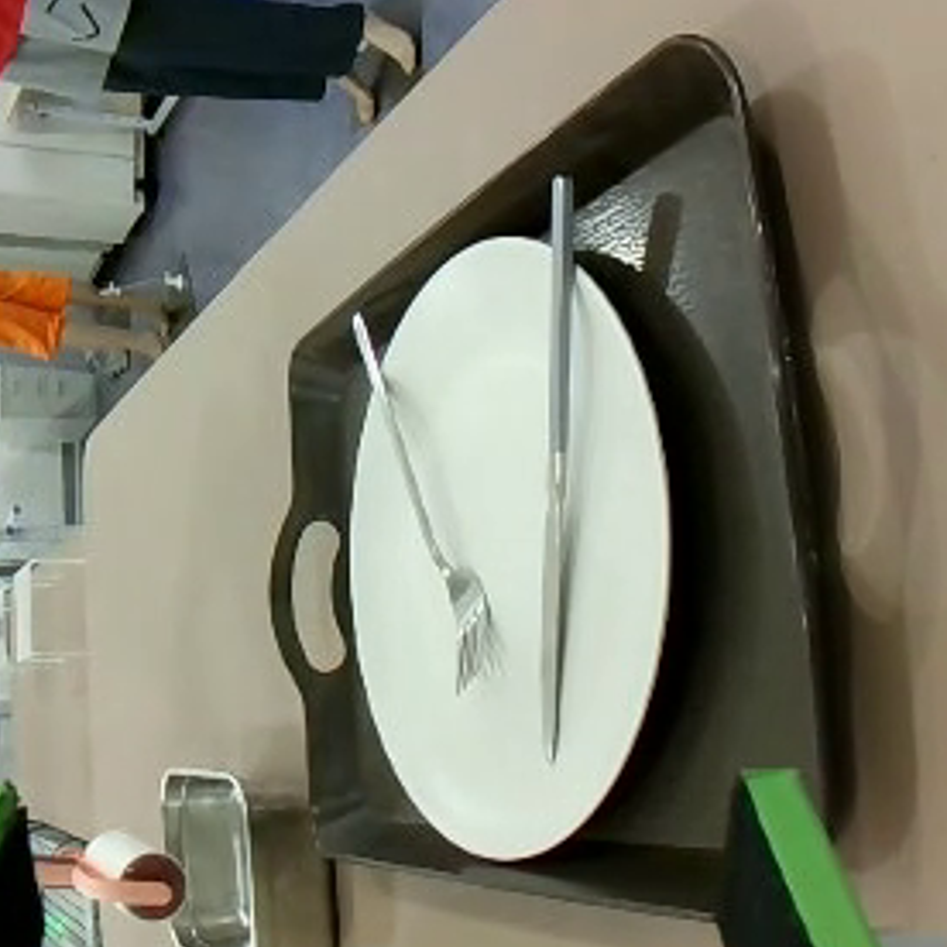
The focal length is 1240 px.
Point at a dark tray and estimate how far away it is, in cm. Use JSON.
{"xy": [681, 200], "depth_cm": 43.8}
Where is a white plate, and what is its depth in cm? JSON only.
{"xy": [464, 361], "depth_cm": 55.1}
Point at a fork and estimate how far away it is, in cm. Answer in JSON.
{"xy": [464, 595], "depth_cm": 54.8}
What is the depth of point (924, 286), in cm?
34.1
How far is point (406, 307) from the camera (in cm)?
60.9
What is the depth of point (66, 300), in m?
3.559
